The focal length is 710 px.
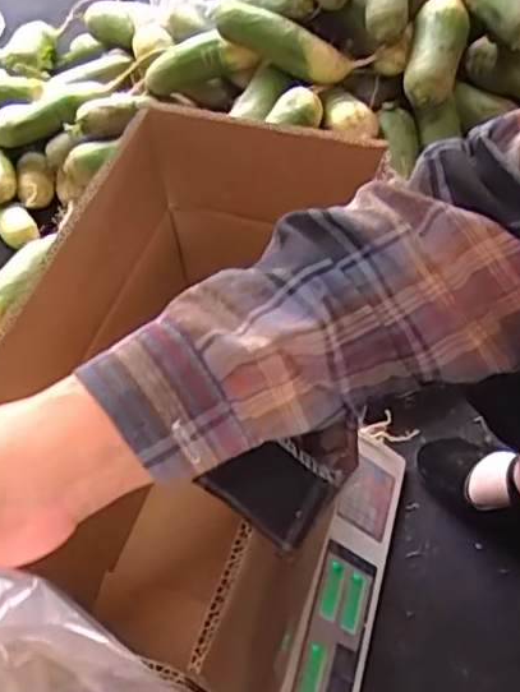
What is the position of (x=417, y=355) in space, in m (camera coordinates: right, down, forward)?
(0.067, 0.004, 0.304)

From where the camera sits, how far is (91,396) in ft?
0.885

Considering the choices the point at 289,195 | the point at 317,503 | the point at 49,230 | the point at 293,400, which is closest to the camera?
the point at 293,400

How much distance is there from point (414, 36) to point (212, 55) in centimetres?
26.8

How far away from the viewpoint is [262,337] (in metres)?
0.277

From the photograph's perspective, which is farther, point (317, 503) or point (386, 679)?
point (386, 679)

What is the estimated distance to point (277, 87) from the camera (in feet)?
3.077

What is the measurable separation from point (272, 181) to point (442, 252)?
25.1cm

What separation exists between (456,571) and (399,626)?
9.0cm

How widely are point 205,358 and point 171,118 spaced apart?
0.266 metres

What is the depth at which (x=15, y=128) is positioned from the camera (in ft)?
3.348

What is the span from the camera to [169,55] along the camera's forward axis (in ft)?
3.294

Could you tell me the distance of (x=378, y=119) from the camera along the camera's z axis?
3.061 ft

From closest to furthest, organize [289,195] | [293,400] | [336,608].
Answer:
[293,400] < [289,195] < [336,608]

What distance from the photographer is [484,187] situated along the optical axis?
0.303 metres

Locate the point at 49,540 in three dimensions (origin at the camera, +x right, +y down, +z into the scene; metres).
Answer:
(-0.082, 0.076, 0.276)

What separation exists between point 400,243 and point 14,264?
0.693 metres

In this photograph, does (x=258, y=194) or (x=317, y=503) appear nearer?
(x=317, y=503)

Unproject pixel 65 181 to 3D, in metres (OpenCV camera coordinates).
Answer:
(-0.277, -0.233, 1.036)

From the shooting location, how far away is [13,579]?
0.277 meters

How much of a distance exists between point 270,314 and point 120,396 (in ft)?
0.219

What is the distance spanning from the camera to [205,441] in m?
0.285

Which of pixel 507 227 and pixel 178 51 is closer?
pixel 507 227
